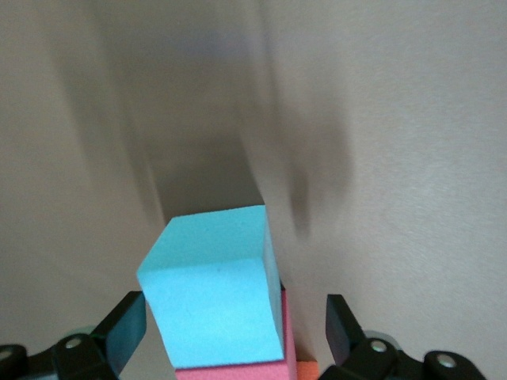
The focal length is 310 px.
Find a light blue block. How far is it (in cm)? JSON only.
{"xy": [208, 273], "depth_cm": 13.1}
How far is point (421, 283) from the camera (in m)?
0.18
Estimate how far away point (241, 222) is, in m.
0.17
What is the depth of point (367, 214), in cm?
17.3
